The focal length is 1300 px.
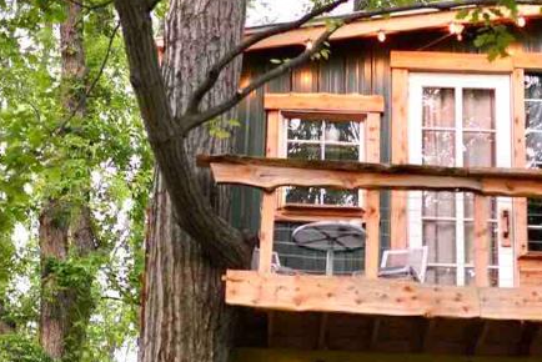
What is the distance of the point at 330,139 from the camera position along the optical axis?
1196 cm

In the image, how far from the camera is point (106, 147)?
14.8m

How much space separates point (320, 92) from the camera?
11852 mm

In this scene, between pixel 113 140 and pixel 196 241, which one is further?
pixel 113 140

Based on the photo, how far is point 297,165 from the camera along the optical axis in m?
8.65

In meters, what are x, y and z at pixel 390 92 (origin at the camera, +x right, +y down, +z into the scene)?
(1.08, -0.80, 11.79)

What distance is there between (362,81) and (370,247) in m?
3.48

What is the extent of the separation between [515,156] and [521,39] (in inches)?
48.0

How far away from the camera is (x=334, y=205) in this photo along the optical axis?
1144 cm

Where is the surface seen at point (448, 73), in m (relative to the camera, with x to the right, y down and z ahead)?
(1.61, -0.98, 11.81)

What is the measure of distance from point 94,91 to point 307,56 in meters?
6.79

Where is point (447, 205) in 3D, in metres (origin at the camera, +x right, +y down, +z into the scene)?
(1.54, 0.21, 11.31)

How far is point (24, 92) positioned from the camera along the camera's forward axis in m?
15.2

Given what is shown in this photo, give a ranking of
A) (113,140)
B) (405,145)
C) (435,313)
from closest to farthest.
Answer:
(435,313)
(405,145)
(113,140)

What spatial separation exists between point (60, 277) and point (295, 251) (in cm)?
408

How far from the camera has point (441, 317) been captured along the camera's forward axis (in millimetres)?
8487

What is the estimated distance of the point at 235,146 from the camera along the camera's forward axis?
1162cm

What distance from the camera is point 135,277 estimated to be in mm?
15534

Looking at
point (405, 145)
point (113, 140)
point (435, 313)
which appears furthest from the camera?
point (113, 140)

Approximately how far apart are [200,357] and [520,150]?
4202mm

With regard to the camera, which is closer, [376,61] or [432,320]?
[432,320]

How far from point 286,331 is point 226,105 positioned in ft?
7.63
